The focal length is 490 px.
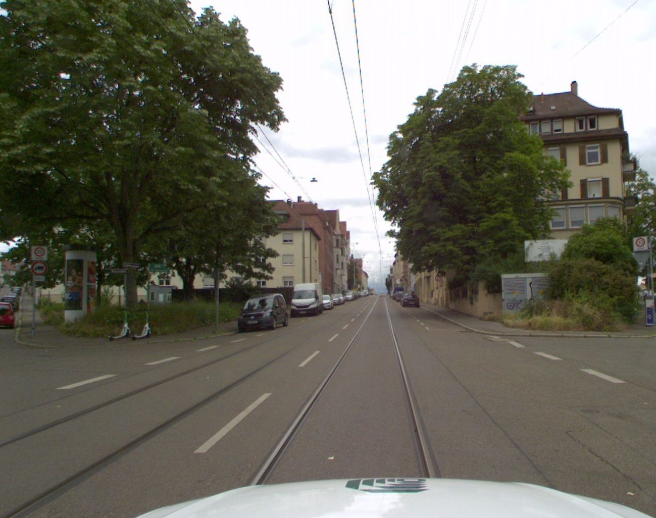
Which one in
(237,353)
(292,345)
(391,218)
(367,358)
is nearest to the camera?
(367,358)

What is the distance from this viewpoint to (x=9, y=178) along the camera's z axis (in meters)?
18.0

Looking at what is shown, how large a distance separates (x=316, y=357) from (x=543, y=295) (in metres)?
16.6

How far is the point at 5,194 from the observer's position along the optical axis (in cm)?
1857

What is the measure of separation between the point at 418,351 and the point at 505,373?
433 centimetres

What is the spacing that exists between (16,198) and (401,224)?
79.8 feet

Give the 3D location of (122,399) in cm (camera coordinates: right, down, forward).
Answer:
(-312, 216, 782)

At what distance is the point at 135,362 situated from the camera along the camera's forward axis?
12360mm

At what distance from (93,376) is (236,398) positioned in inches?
170

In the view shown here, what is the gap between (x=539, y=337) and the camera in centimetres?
1726

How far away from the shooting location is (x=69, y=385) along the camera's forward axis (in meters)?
9.43

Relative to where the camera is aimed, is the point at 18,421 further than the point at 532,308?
No

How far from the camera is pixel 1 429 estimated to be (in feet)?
20.4

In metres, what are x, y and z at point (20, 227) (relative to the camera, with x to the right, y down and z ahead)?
(-12.15, -1.16, 21.25)

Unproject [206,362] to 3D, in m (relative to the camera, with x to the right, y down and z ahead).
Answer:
(-2.83, 2.48, 11.97)

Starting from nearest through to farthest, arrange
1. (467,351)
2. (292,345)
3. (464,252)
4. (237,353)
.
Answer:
(467,351), (237,353), (292,345), (464,252)

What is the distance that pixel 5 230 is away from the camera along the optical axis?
20594mm

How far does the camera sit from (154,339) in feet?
64.2

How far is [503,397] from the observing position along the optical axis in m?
6.97

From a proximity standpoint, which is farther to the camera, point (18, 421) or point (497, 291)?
point (497, 291)

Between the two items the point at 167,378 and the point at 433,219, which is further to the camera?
the point at 433,219

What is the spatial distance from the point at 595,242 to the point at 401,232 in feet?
52.5

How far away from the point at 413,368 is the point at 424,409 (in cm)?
361
